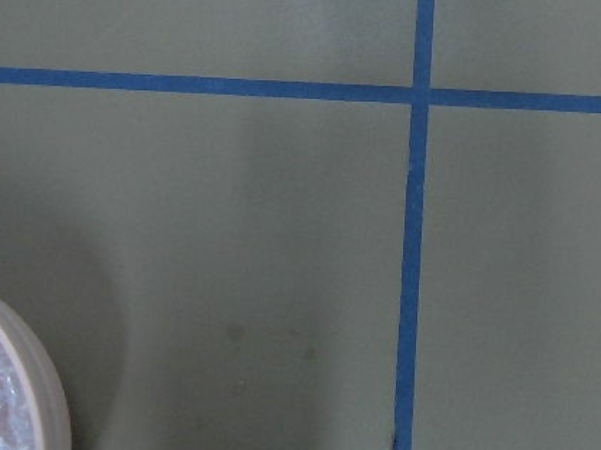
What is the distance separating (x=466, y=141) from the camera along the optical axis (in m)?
0.37

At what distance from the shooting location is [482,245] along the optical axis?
14.49 inches

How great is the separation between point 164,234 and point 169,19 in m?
0.13

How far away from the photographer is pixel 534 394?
0.36 m

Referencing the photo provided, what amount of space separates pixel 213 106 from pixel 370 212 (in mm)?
112

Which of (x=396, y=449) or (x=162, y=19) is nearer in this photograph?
(x=396, y=449)

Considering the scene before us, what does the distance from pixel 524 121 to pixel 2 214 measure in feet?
1.01

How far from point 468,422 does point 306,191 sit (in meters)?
0.15

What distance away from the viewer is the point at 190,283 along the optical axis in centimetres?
38.2

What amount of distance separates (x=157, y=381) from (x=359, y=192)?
0.15 metres

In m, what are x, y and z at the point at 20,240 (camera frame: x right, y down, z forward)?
(-0.162, 0.008, 0.394)

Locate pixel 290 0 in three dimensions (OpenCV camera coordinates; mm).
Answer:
(-6, -135, 392)

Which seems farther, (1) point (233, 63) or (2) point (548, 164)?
(1) point (233, 63)

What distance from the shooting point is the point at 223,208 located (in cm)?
38.4

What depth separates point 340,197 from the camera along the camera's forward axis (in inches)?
14.89

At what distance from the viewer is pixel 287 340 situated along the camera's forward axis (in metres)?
0.37

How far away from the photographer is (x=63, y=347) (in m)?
0.39

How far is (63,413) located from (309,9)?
10.08 inches

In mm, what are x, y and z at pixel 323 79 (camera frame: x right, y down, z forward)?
(13, -86, 386)

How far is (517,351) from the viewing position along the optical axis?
0.36 metres
